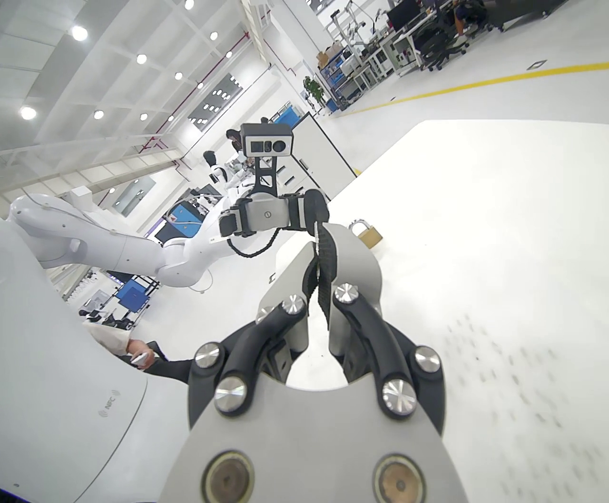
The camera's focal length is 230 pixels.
How far is the white table seen at (x=476, y=190) from me, looking through this camera?
Options: 124.2 centimeters | 240.2 centimeters | 33.2 centimeters | 64.2 centimeters

33.2 centimeters

the depth at the spot at pixel (x=553, y=164)?
Options: 54.6 centimeters | 26.6 centimeters | 6.3 centimeters | 12.9 centimeters

26.6 centimeters

which one closer to camera, the spot at pixel (x=417, y=233) or the spot at pixel (x=215, y=107)?
Options: the spot at pixel (x=417, y=233) | the spot at pixel (x=215, y=107)

the spot at pixel (x=417, y=233)

depth from camera for the spot at pixel (x=188, y=137)
Options: 1362.8 centimeters | 630.1 centimeters

630.1 centimeters

How far does the spot at pixel (x=196, y=168) lie from the point of view of this shot?
Options: 642.2 centimeters | 5683.2 centimeters | 2747.6 centimeters | 1328.3 centimeters

642.2 centimeters

I want to know how far the spot at pixel (x=499, y=200) is from the camera.
Options: 19.9 centimeters | 29.0 centimeters

29.0 centimeters

How much distance separates the camera from the spot at pixel (x=162, y=465)?
Options: 12.5 centimeters | 18.8 centimeters | 8.3 centimeters | 28.4 centimeters

28.4 centimeters

